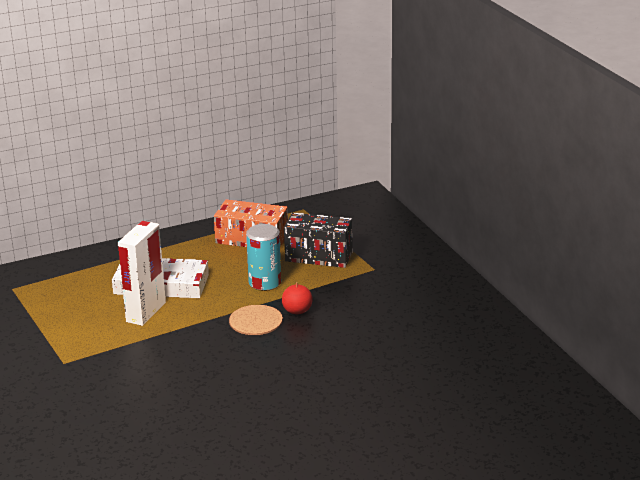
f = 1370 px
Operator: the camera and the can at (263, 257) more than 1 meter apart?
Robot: yes
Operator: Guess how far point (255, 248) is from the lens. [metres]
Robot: about 2.70 meters
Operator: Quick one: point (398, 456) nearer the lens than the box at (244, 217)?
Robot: yes
